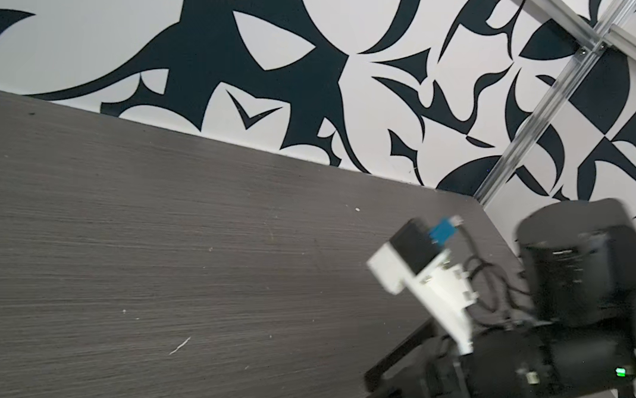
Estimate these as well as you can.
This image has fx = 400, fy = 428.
closer one (the surface at <214, 129>, the surface at <425, 141>):
surface at <214, 129>
the surface at <535, 348> or the surface at <116, 282> in front:
surface at <535, 348>
estimated depth of the surface at <385, 60> (inches):
27.7
